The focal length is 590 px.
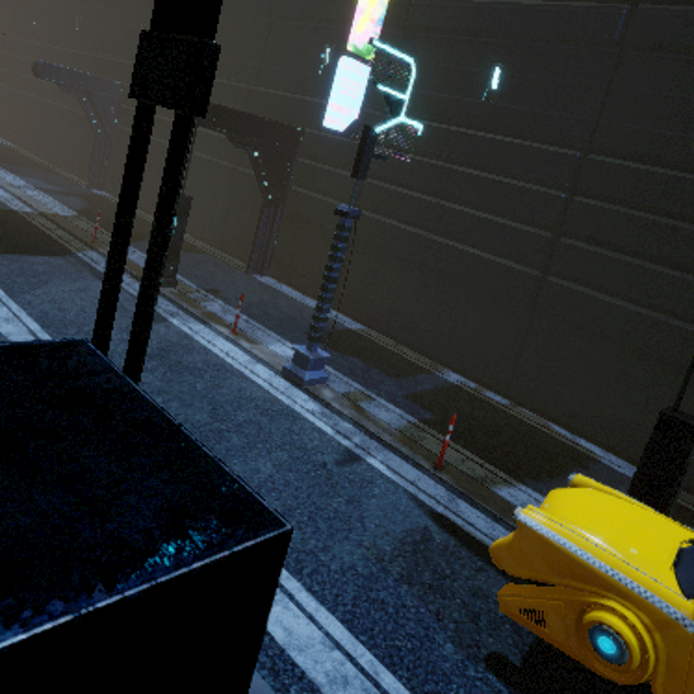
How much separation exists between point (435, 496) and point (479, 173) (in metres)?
8.39

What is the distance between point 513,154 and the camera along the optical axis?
13618 mm

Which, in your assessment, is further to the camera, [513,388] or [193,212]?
[193,212]

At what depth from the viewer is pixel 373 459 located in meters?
9.96

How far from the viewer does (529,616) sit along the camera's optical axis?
6.29 m

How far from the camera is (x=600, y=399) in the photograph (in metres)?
13.1

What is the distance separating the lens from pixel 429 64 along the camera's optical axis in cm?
1510

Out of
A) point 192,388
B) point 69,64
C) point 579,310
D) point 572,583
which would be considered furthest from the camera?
point 69,64

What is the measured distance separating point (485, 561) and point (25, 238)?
1472 cm

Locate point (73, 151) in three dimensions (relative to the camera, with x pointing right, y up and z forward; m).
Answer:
(-13.85, 10.02, 28.91)

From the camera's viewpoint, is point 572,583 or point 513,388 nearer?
point 572,583

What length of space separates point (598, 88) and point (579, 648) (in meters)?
11.2

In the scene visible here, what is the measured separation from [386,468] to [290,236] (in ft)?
36.3

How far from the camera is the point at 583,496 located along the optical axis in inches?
267

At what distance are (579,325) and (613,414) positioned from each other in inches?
78.1

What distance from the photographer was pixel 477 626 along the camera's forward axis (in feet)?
23.2

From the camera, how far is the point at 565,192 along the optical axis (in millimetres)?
13129

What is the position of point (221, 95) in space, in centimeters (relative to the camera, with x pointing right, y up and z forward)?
(-458, 926, 2060)

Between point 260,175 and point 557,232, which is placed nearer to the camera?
point 557,232

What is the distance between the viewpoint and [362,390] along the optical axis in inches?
494

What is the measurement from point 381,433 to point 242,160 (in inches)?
511

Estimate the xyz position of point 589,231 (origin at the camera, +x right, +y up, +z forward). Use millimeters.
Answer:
(5271, 2591, 12681)

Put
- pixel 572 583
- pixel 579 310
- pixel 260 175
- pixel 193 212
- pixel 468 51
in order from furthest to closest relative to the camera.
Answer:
1. pixel 193 212
2. pixel 260 175
3. pixel 468 51
4. pixel 579 310
5. pixel 572 583
